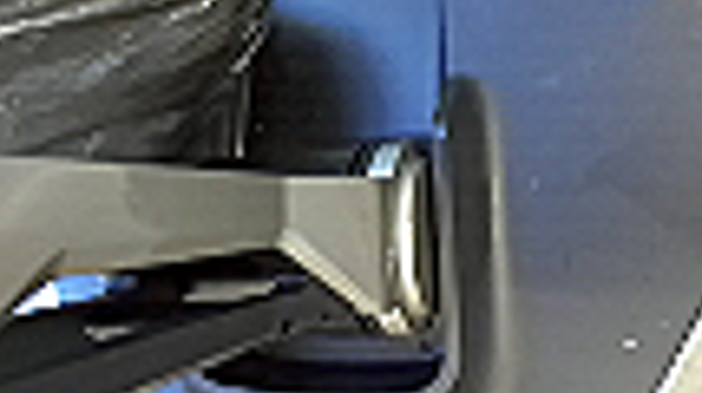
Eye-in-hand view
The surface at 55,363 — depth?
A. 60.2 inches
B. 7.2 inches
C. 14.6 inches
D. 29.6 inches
B. 7.2 inches
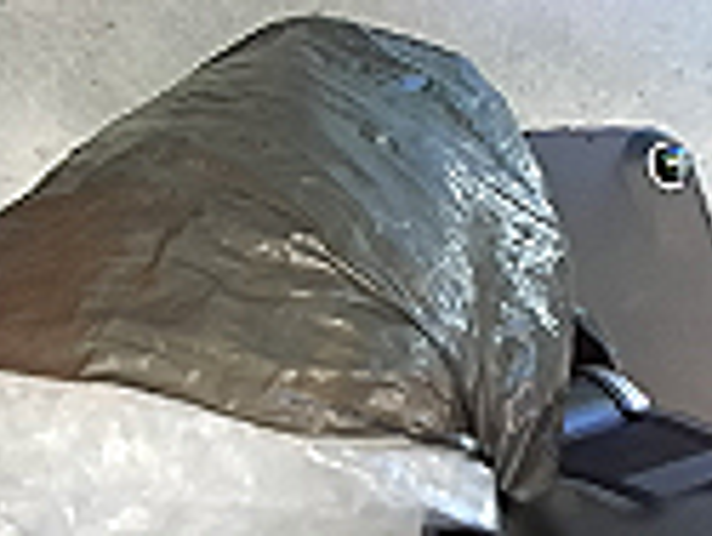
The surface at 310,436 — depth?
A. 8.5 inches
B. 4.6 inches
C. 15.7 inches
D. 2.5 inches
B. 4.6 inches
